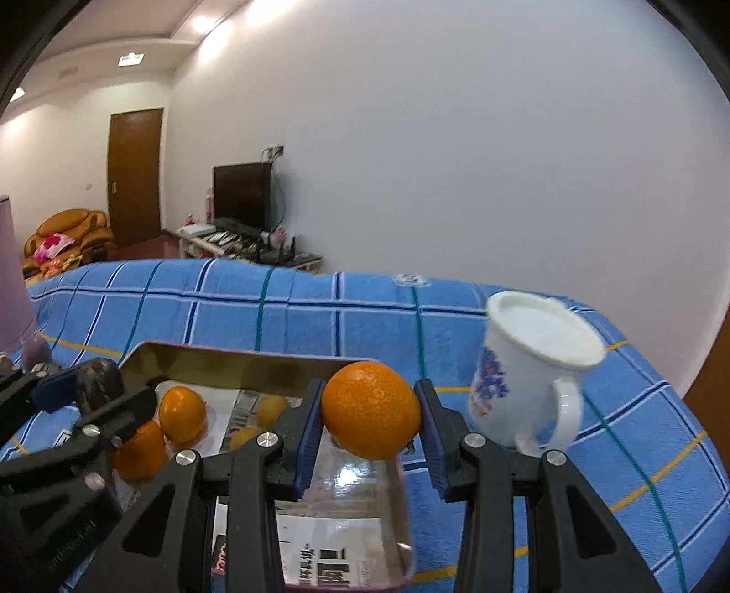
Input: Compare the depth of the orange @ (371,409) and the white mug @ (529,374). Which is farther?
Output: The white mug.
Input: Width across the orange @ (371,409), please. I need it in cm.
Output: 4 centimeters.
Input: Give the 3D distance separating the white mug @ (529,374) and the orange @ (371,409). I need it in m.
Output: 0.11 meters.
